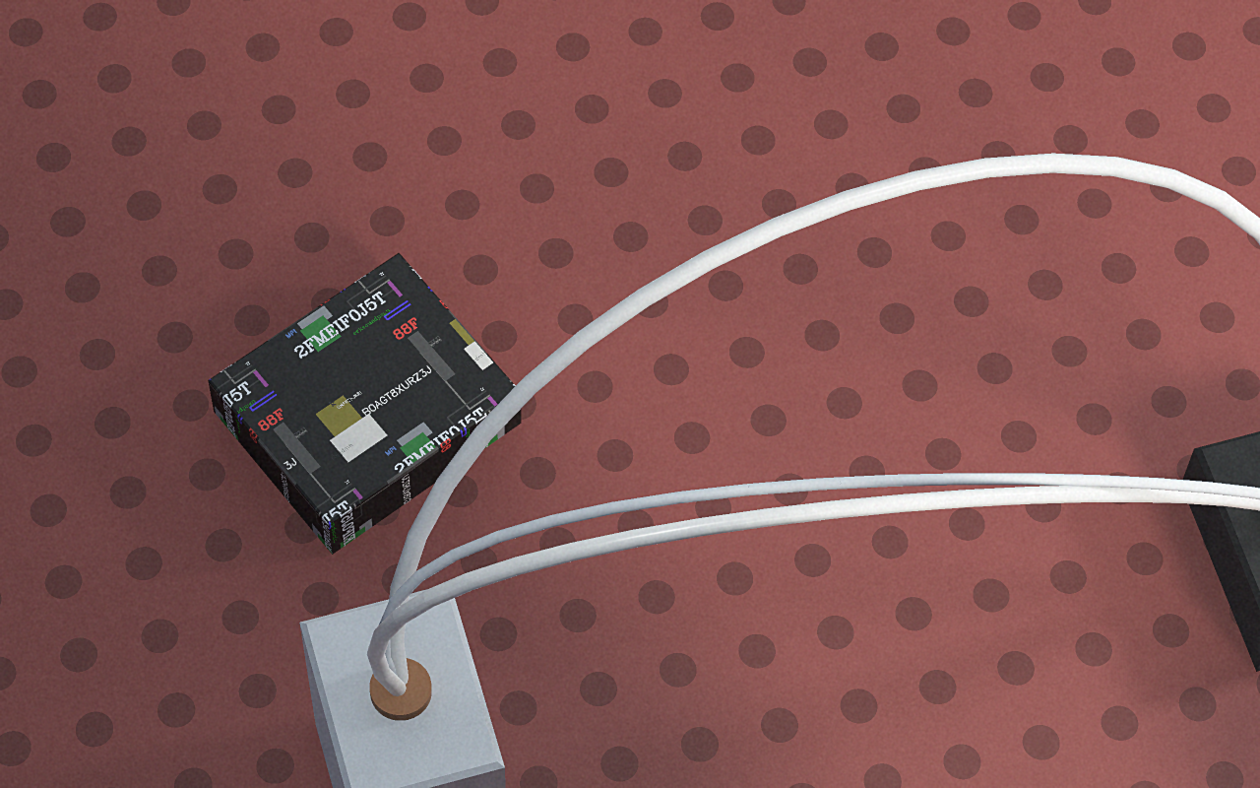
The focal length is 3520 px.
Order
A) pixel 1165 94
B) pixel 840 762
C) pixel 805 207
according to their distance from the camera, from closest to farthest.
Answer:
pixel 805 207 < pixel 840 762 < pixel 1165 94

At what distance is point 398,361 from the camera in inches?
51.21

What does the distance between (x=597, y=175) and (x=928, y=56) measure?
0.471 ft

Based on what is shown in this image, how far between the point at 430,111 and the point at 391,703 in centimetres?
30.8

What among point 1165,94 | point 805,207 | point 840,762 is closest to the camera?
point 805,207

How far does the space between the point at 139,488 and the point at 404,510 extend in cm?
9.9

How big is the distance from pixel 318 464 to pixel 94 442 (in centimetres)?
9.3

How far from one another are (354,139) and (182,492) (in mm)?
164

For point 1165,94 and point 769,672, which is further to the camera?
point 1165,94

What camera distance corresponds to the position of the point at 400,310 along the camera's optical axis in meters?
1.311

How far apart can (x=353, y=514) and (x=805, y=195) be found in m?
0.226

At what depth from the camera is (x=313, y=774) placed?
1255 millimetres

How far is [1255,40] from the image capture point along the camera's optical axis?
1406 millimetres

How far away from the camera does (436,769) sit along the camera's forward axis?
1.155 m

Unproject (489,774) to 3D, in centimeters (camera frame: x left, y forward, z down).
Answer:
(4.6, 116.0, 12.5)

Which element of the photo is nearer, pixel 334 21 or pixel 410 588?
pixel 410 588

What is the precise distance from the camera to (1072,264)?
53.43 inches

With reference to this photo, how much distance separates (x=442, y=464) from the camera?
129.9 cm

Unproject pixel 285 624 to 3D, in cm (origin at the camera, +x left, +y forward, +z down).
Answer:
(12.5, 128.1, 8.4)

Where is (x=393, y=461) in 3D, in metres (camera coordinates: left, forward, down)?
(0.086, 1.282, 0.025)

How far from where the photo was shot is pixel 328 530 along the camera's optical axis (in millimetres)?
1276

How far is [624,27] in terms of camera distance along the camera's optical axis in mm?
1403
